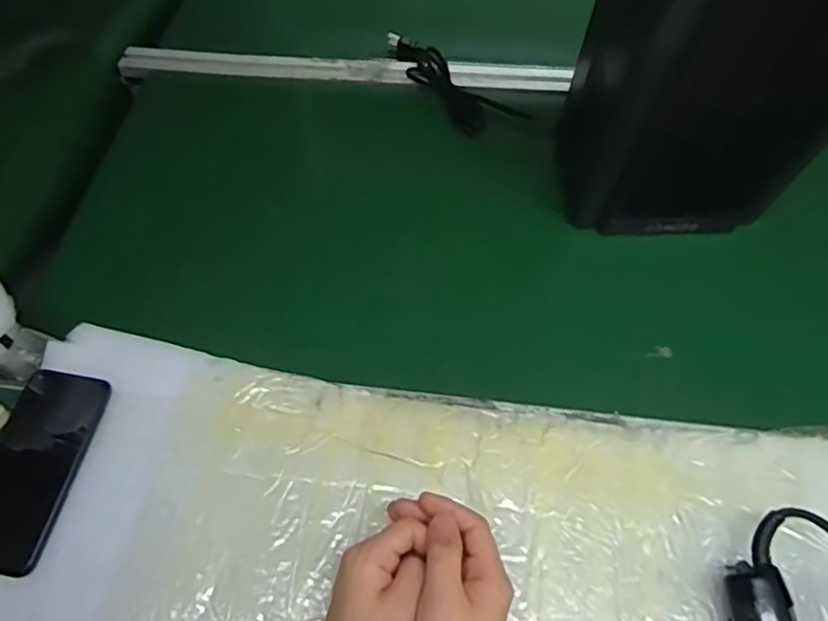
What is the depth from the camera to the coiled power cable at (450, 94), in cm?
78.4
